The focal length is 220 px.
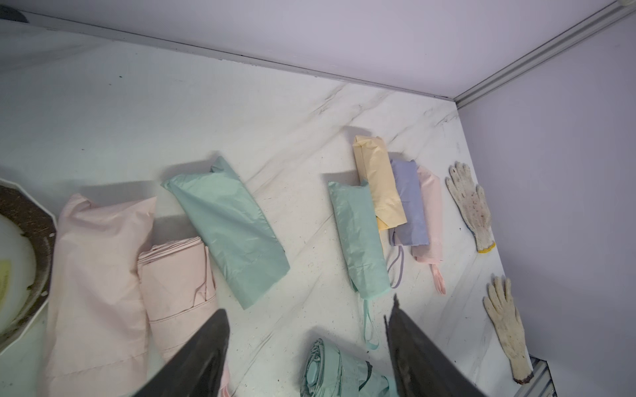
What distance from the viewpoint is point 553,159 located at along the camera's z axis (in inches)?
21.59

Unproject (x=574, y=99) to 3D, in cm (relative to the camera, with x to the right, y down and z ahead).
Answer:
(60.0, -20.8, 51.3)

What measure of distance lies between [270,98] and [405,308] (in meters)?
0.428

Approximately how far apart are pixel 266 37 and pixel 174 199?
0.905ft

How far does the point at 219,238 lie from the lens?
28.1 centimetres

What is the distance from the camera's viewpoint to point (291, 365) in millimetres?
303

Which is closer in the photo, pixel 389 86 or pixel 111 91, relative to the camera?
pixel 111 91

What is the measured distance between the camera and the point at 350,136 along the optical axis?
0.442 metres

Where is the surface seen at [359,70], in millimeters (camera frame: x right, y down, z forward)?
(101, -254, 484)

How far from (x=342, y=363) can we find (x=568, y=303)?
2.111ft

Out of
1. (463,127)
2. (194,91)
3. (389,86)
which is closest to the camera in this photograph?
(194,91)

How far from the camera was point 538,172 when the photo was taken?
0.572 metres

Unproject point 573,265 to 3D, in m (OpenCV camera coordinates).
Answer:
(0.629, 0.159, 0.539)

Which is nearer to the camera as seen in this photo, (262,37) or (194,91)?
(194,91)

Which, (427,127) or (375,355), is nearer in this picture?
(375,355)

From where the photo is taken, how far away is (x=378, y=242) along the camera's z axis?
1.185ft

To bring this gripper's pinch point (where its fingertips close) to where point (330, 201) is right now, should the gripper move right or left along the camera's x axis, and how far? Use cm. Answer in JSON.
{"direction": "right", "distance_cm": 3.0}

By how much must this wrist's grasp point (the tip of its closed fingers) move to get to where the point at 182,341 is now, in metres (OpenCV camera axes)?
(-0.131, 0.086, 0.128)

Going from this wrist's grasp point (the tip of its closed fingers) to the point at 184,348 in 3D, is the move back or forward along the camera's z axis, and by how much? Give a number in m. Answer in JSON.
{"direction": "back", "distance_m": 0.024}

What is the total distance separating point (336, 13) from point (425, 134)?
1.157 ft

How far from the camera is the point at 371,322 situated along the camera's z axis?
371mm

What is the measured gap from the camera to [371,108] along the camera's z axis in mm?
490

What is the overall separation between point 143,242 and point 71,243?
0.177ft

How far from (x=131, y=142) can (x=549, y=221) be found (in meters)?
0.878

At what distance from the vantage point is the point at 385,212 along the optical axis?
1.276 feet

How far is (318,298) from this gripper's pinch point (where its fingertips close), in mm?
263

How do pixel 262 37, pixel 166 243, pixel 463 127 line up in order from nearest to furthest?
pixel 166 243 < pixel 262 37 < pixel 463 127
